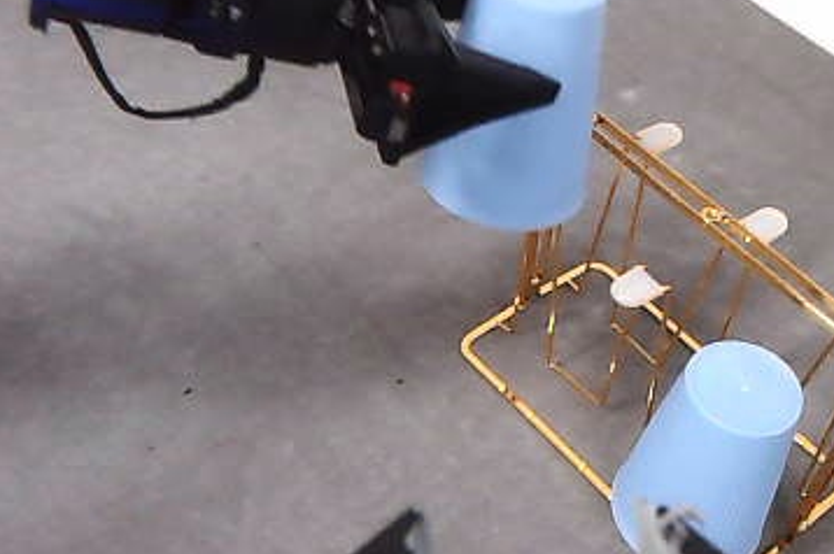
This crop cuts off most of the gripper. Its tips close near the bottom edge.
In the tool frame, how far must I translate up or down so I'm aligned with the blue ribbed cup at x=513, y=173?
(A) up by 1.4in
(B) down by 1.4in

B

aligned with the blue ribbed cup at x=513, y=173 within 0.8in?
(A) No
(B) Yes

A

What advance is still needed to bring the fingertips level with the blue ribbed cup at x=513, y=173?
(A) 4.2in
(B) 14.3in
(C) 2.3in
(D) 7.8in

B

